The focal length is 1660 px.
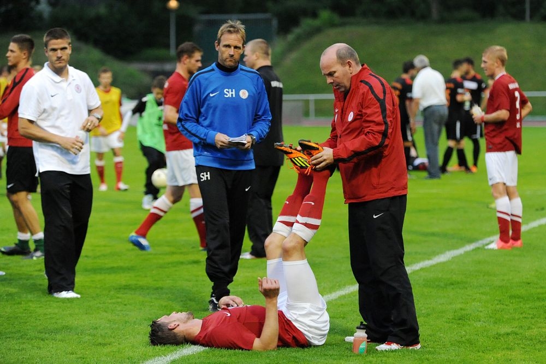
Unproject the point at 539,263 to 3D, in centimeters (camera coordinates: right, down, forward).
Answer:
(286, 87, 1786)

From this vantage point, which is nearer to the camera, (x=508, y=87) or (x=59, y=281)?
(x=59, y=281)

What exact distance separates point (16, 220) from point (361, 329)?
8.57 m

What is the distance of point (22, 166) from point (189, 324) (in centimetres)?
744

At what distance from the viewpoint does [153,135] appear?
2839cm

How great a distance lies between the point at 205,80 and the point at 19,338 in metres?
3.09

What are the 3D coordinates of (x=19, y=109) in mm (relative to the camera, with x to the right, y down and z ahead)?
(-2299, -661, 15070)

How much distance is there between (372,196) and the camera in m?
11.4

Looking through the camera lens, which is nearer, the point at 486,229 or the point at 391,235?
the point at 391,235

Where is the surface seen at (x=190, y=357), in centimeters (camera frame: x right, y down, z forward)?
(-56, 119, 1127)

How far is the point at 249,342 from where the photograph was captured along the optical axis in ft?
37.7

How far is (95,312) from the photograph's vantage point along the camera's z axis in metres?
14.1

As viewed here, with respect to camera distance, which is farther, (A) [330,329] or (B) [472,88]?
(B) [472,88]

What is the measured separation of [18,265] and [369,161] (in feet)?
25.7

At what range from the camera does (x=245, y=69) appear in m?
14.7

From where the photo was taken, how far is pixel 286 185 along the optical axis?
33.8 metres

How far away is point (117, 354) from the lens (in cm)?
1152

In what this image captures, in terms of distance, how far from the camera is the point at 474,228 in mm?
22969

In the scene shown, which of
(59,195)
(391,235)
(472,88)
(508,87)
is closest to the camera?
(391,235)

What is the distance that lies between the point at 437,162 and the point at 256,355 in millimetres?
24821

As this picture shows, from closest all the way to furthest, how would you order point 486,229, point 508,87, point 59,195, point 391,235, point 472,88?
point 391,235, point 59,195, point 508,87, point 486,229, point 472,88

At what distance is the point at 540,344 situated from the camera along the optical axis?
1186cm

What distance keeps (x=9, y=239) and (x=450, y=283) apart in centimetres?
780
